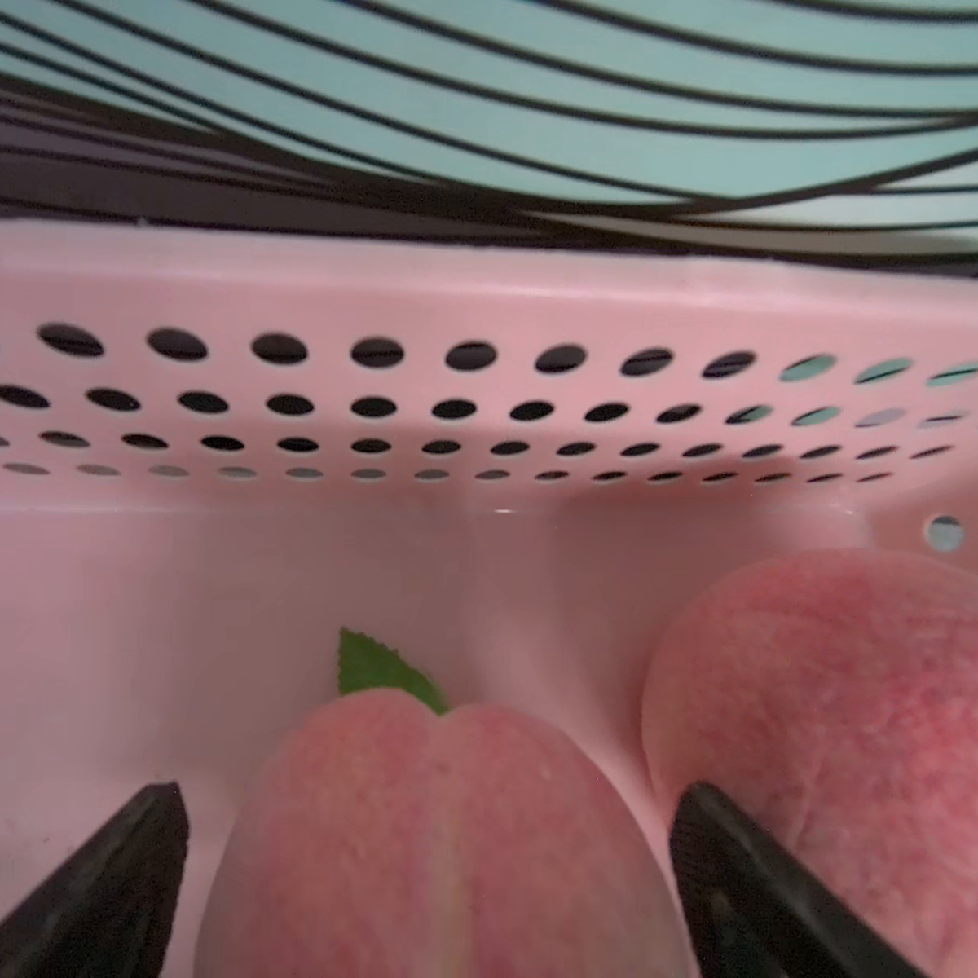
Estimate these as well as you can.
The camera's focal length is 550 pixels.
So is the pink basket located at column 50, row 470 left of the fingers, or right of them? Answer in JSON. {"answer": "left"}
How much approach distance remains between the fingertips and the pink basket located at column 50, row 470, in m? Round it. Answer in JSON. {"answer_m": 0.05}
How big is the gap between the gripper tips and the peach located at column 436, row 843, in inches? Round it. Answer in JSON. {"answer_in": 1}
